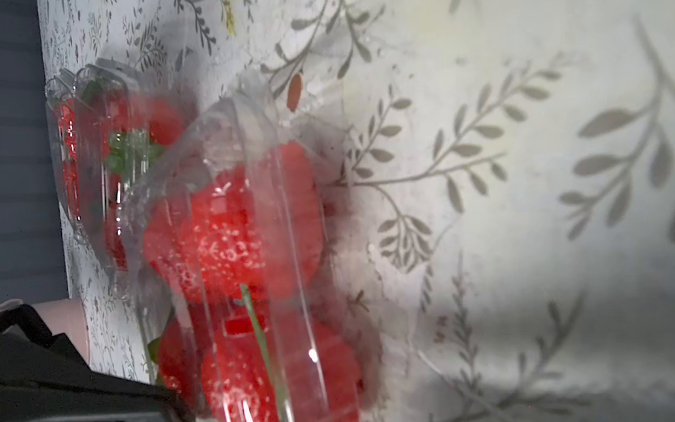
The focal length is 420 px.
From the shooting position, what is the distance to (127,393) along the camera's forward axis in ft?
0.389

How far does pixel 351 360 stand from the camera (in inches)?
4.12

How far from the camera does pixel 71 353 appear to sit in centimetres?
17.3

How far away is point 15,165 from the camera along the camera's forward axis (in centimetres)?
62.6

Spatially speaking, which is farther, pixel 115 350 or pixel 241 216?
pixel 115 350

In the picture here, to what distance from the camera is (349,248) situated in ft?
0.387

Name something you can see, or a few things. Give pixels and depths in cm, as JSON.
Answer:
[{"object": "strawberries", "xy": [234, 244], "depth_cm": 10.3}]

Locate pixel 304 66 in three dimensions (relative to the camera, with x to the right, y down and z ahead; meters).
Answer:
(-0.011, -0.040, 0.129)

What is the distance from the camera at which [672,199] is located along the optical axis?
0.211ft

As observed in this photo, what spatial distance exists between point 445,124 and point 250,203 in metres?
0.046

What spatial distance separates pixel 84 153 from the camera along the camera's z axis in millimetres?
218

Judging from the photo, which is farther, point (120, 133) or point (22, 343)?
point (120, 133)

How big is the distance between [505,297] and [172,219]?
9.3 cm

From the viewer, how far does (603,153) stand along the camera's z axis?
0.071 metres

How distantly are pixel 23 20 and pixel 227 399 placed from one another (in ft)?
2.596

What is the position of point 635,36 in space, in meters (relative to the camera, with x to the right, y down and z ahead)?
(0.044, -0.024, 0.067)

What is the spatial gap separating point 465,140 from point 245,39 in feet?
0.328

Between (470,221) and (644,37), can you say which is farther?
(470,221)
